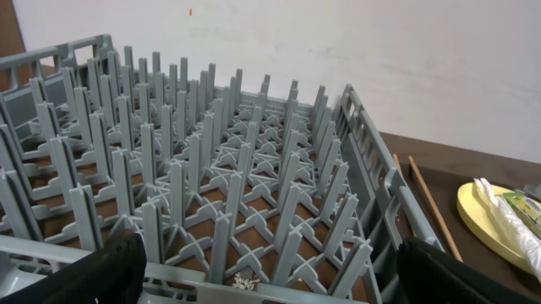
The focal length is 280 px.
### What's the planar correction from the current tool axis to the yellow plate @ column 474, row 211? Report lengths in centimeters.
right: 30.4, down: 18.8

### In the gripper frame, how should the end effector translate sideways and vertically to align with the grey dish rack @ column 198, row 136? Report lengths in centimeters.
left: 7.7, down: 3.8

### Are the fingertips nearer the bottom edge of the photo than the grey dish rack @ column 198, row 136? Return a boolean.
True

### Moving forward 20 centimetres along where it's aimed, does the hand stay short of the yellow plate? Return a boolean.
True

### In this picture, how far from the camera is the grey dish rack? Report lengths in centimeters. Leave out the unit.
28.5

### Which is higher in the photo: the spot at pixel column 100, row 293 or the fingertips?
The fingertips

